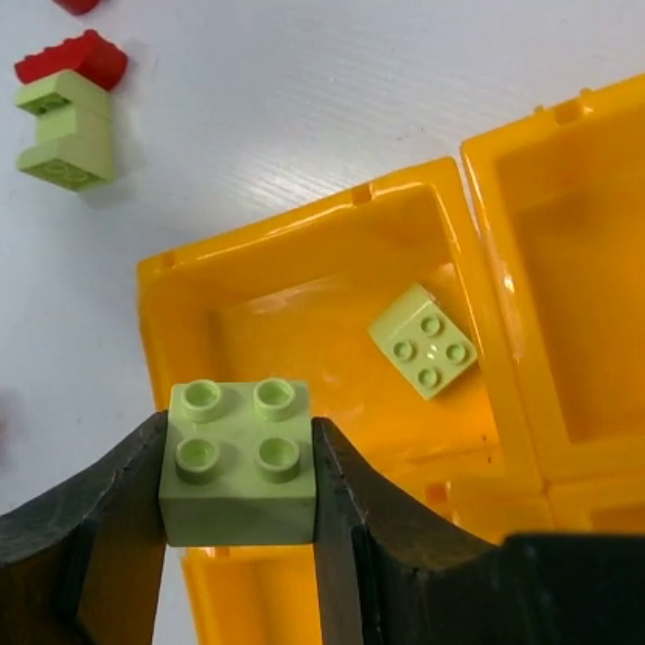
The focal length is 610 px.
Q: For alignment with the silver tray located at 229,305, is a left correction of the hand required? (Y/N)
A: no silver tray visible
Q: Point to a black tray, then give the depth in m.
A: not found
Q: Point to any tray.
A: 602,249
